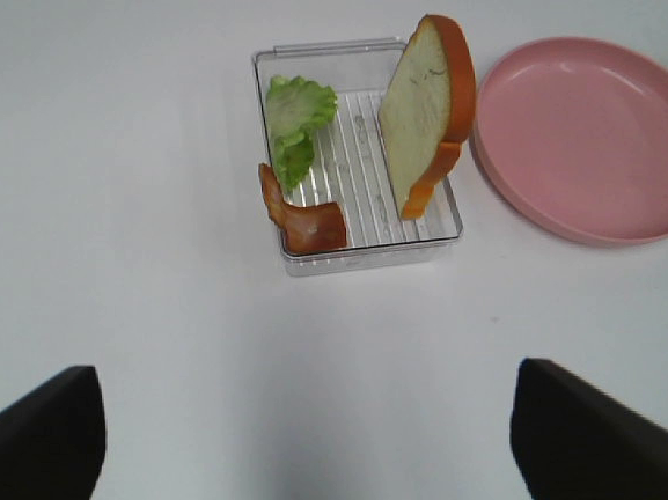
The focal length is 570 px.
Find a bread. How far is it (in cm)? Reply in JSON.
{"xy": [426, 112], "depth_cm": 40.0}
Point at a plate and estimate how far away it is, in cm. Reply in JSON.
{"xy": [578, 122], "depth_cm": 51.8}
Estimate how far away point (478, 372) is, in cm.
42.0
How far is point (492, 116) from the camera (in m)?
0.508
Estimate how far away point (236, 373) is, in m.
0.405
